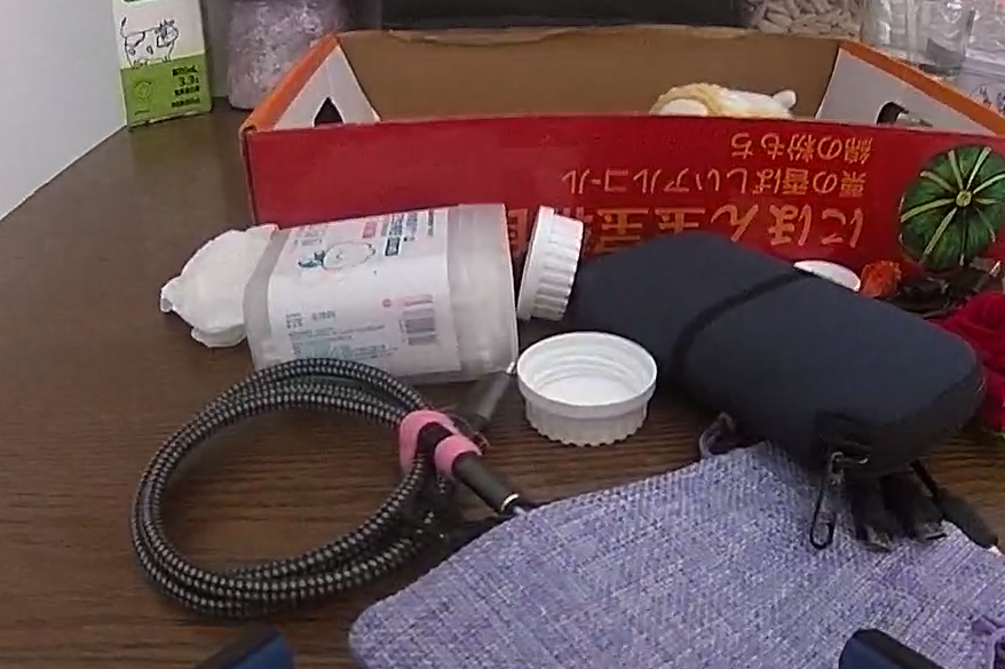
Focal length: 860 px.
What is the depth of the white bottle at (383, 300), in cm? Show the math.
Real size ~ 8.3 cm
Opposite edges: (246, 313), (513, 288)
Size in pixels = sqrt((513 - 246)**2 + (313 - 288)**2) = 268 px
Distance = focal length * real size / size in pixels = 860 * 8.3 / 268 = 26.6 cm
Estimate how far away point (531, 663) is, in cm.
16.8
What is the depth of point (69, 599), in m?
0.196
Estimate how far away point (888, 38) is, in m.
0.569
